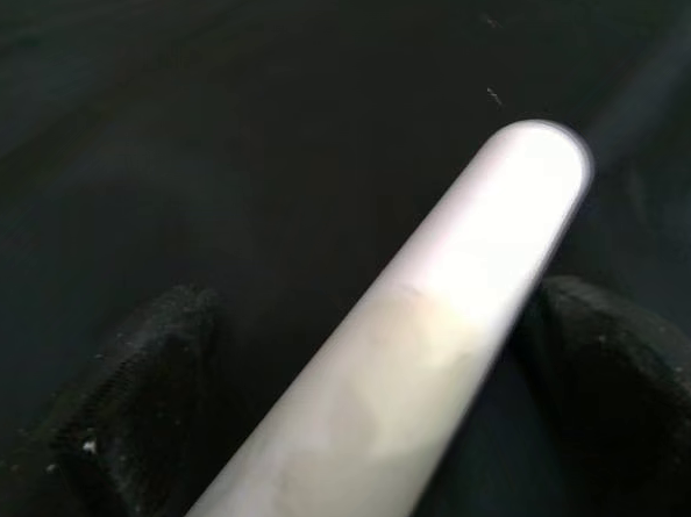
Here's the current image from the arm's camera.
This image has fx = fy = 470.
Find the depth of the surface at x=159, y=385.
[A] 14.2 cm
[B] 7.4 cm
[B] 7.4 cm
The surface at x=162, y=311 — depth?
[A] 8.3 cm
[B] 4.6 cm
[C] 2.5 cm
[A] 8.3 cm
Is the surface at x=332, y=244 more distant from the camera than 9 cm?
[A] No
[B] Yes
[B] Yes
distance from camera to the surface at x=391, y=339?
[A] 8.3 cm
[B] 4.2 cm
[A] 8.3 cm
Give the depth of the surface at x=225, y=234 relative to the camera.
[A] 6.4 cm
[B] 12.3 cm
[B] 12.3 cm
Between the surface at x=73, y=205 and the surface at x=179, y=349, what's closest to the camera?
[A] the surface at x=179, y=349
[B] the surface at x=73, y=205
[A] the surface at x=179, y=349
